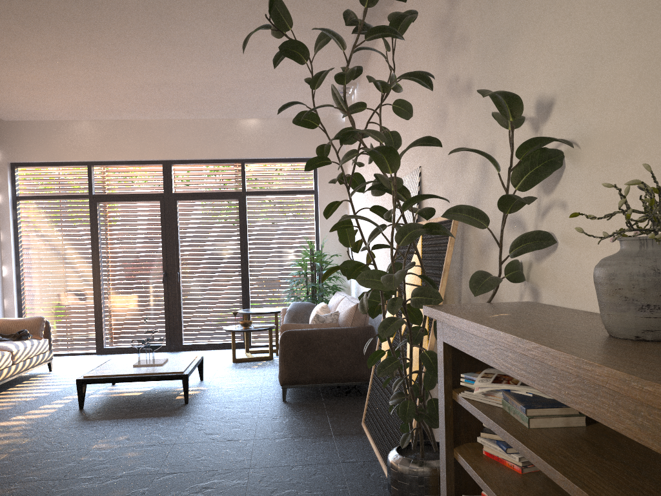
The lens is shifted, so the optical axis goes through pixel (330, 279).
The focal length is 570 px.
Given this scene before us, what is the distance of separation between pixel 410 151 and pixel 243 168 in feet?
15.6

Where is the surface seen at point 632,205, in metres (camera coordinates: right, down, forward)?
(0.89, -0.22, 1.68)

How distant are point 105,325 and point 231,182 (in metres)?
2.92

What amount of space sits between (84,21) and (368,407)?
3990mm

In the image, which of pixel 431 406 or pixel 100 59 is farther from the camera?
pixel 100 59

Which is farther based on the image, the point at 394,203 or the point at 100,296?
the point at 100,296

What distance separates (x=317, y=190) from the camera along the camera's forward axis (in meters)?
8.87

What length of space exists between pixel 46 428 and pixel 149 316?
4036mm

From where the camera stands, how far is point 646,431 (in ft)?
3.22

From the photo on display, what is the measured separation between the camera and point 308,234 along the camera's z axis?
896 centimetres

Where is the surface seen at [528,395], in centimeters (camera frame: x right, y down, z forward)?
(65, 38, 188)

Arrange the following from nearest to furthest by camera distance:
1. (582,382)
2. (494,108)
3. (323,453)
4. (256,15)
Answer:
1. (582,382)
2. (494,108)
3. (323,453)
4. (256,15)

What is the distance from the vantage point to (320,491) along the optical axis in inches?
132

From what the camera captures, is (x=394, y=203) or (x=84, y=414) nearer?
(x=394, y=203)

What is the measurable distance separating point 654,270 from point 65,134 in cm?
880

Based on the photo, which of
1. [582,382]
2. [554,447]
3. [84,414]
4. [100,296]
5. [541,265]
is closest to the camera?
[582,382]

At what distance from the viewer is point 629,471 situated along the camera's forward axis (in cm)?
136

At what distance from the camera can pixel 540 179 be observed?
6.78 feet

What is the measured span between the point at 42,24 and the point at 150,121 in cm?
368

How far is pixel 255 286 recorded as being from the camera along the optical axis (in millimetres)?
8915

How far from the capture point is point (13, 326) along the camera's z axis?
7137mm

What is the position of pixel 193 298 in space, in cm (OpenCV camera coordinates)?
(-212, 29, 884)

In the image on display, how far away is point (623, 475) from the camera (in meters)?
1.35
